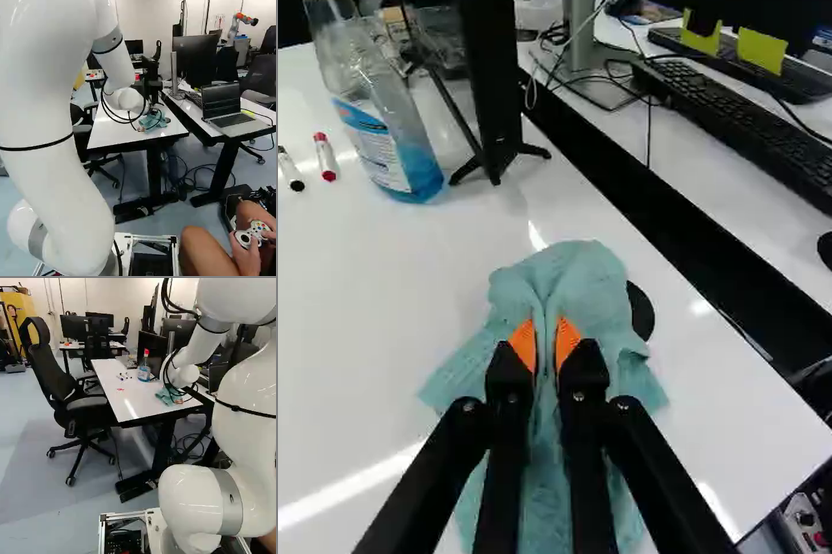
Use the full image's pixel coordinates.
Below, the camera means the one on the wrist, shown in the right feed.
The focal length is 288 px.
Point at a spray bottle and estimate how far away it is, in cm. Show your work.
Position in the image: (393, 139)
Edge pixels: (332, 105), (402, 78)
Apparent size = sqrt((402 - 332)**2 + (105 - 78)**2) = 75 px
Real size ~ 7.7 cm
Depth = focal length * real size / apparent size = 288 * 7.7 / 75 = 29.6 cm
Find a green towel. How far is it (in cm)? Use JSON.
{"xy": [580, 283], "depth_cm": 20.1}
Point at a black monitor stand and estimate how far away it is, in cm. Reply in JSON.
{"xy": [493, 114], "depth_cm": 28.7}
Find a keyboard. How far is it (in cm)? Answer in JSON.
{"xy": [761, 131], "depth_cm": 41.7}
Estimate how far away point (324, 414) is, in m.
0.233
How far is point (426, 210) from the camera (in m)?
0.371
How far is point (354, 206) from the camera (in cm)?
37.5
